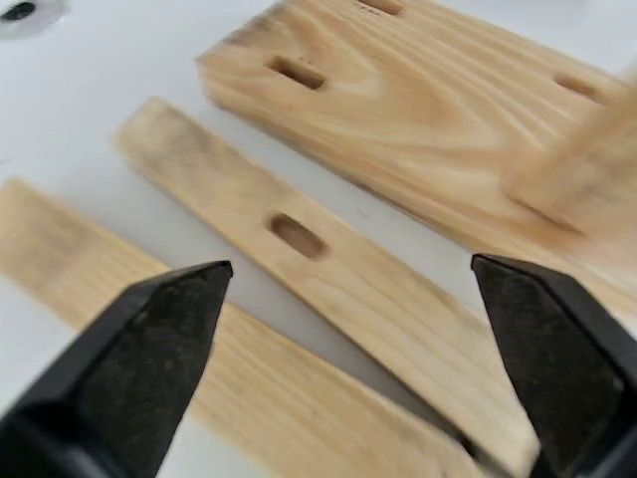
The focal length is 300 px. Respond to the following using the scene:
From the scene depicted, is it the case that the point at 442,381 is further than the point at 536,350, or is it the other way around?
the point at 442,381

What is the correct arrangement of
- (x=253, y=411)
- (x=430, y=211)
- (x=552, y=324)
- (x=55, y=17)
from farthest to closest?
(x=55, y=17) → (x=430, y=211) → (x=253, y=411) → (x=552, y=324)

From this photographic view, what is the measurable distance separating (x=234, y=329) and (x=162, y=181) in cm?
8.4

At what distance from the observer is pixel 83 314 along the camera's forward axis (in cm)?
11.8

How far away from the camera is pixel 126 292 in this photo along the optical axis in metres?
0.067

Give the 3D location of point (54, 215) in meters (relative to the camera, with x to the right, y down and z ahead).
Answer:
(-0.128, -0.018, 0.137)

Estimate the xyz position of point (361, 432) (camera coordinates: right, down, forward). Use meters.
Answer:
(0.010, 0.063, 0.106)

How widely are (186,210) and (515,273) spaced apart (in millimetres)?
149

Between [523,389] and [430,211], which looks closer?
[523,389]

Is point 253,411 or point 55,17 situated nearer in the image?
point 253,411

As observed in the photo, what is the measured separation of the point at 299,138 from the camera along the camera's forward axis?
17.1cm

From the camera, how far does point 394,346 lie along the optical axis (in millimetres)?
118

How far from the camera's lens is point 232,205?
0.144 metres

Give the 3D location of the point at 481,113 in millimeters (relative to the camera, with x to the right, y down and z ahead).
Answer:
(83, -80, 170)

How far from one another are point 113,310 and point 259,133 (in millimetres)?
145

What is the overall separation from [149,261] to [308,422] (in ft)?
0.304

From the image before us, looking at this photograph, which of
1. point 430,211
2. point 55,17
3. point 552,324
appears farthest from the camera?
point 55,17

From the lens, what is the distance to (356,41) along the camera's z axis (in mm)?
195

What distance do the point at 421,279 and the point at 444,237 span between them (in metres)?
0.035

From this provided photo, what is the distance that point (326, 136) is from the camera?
0.539 feet

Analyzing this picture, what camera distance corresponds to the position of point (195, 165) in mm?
153

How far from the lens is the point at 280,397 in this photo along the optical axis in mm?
110

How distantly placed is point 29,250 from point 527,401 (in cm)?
18.9
